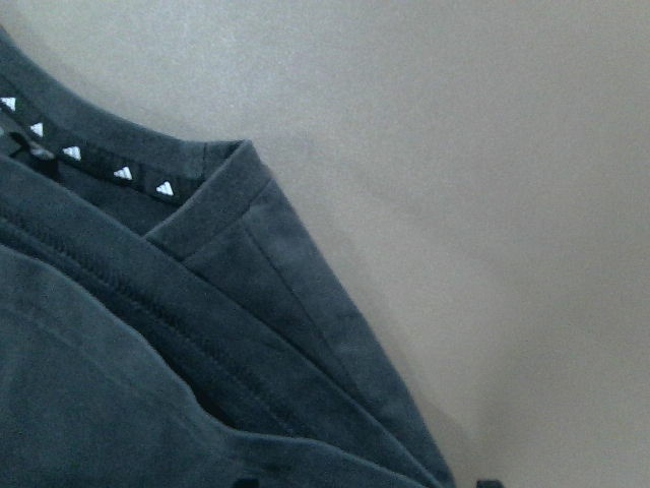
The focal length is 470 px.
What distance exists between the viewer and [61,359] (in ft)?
0.533

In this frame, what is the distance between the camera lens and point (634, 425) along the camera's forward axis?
14.9 centimetres

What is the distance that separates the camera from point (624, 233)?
15.7 centimetres

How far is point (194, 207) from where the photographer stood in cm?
16.0

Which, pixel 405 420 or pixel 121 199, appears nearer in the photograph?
pixel 405 420

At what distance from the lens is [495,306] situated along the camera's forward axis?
0.519 ft

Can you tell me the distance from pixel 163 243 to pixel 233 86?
0.065 metres

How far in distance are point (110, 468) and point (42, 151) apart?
0.383 feet

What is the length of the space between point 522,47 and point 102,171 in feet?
0.525

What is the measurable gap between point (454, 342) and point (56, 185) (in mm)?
148

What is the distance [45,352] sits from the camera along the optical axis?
6.41 inches

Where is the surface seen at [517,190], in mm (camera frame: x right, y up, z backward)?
(66, 18, -162)

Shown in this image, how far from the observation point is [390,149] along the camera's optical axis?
0.168 meters

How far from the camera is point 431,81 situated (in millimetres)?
170

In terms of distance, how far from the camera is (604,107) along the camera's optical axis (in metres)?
0.163

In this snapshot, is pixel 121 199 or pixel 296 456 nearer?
pixel 296 456

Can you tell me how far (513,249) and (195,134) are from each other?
122mm

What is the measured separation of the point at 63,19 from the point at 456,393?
207 millimetres

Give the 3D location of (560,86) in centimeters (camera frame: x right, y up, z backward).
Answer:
(8.2, 5.5, -16.5)

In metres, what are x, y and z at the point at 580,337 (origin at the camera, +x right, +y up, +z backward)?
(0.084, -0.031, -0.154)
